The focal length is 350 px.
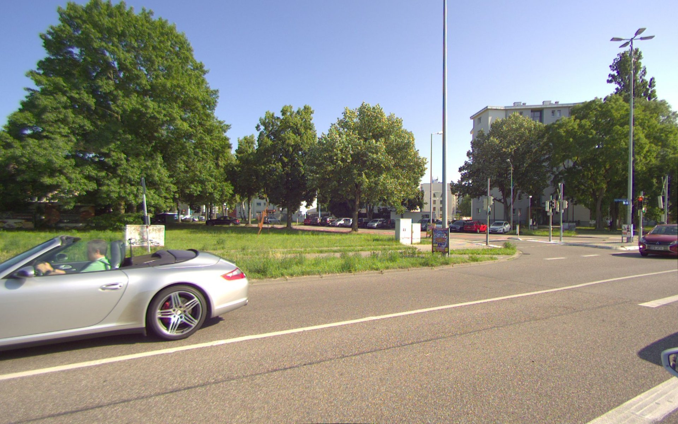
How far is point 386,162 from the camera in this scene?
2852cm

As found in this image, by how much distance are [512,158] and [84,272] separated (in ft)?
183

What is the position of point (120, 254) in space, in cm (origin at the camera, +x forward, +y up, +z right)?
(427, -47, -272)

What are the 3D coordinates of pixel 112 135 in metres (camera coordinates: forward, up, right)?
(29.43, 6.42, -19.40)

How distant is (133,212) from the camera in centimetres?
3448

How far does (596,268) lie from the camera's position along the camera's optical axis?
10.8 m

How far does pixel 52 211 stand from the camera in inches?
1487

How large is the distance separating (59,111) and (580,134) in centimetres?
5864

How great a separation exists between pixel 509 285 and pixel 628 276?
3658mm

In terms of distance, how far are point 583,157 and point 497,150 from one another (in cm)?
1122

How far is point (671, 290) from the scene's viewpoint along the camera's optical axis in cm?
743

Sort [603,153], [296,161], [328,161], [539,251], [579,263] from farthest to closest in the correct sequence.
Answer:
[603,153] > [296,161] > [328,161] > [539,251] > [579,263]

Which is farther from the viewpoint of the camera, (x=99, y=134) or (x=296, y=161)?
(x=296, y=161)

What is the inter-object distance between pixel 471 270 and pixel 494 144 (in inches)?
1877

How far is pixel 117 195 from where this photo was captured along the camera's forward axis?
29477mm

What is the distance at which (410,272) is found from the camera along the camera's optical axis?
9964 mm

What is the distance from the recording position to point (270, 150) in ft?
134

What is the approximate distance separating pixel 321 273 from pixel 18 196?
133ft

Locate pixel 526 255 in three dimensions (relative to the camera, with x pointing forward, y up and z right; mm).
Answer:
(14549, -1663, 7736)

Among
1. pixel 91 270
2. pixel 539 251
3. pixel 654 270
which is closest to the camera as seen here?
pixel 91 270

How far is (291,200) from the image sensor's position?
38.6 metres

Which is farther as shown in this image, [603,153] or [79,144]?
[603,153]

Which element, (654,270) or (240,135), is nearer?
(654,270)
